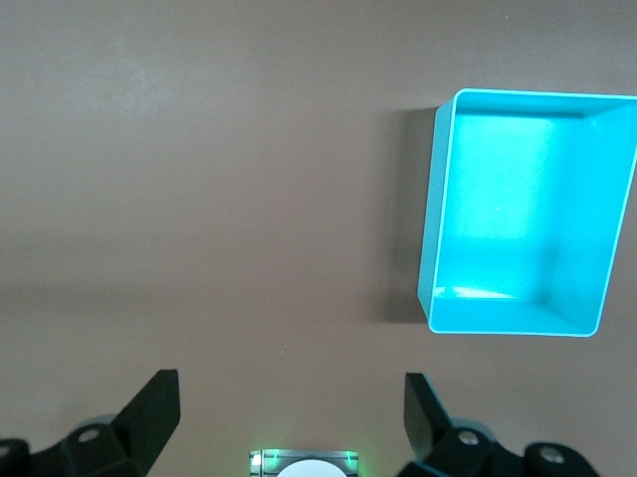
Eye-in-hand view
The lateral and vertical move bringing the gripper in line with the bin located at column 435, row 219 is 18 cm right and 4 cm up.
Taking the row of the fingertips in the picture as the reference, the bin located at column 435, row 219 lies above it.
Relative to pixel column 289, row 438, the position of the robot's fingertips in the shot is higher.
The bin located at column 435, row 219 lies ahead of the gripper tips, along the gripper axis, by 40 cm.
